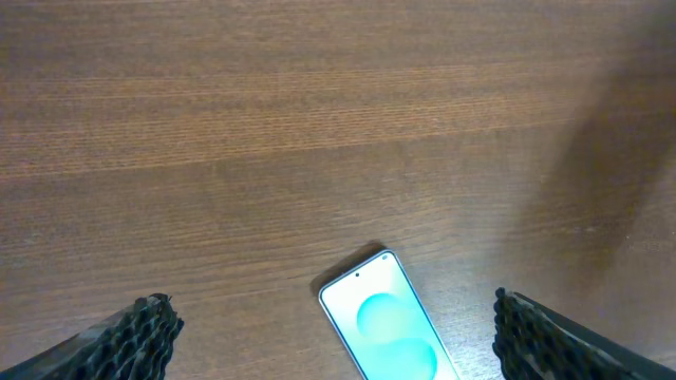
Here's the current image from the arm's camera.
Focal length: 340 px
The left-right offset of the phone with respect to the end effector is 29 mm to the right.
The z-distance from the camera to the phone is 272 mm.
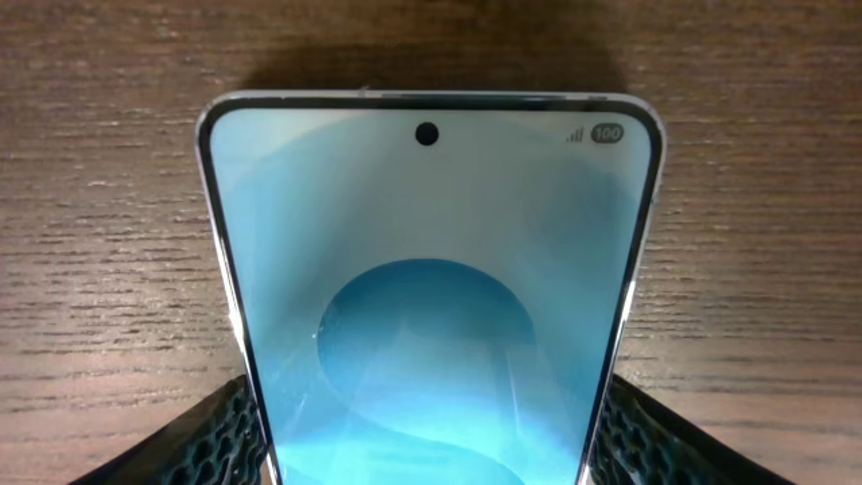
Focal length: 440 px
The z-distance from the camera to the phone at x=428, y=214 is 63 mm.
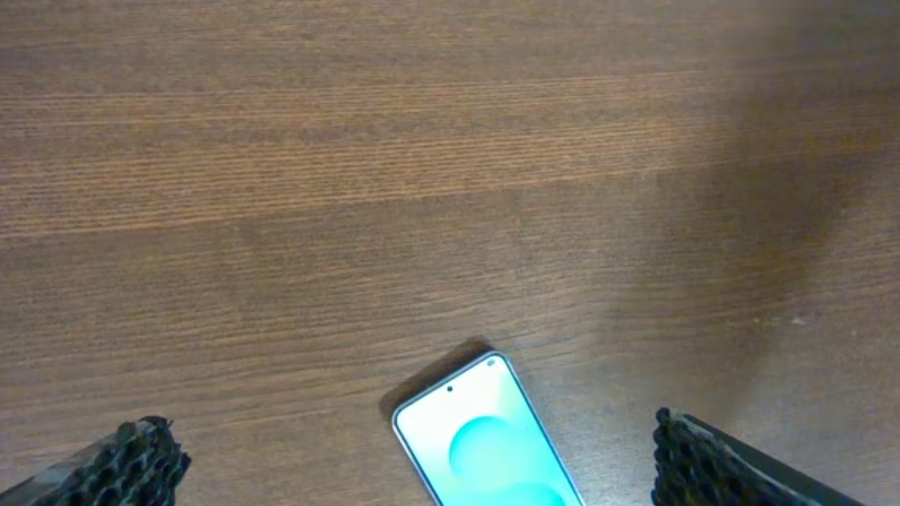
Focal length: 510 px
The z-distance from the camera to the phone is 271 mm.
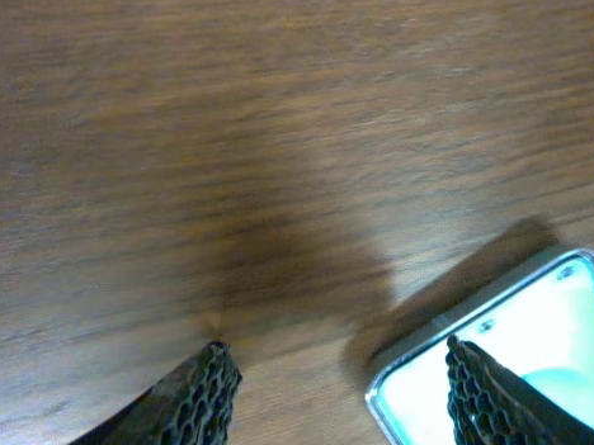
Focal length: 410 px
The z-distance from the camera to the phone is 108 mm.
